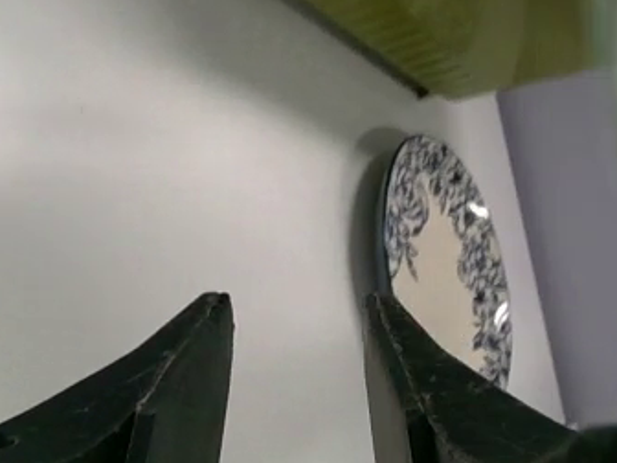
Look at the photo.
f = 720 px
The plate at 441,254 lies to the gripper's right.
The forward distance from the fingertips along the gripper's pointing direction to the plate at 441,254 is 25 cm.
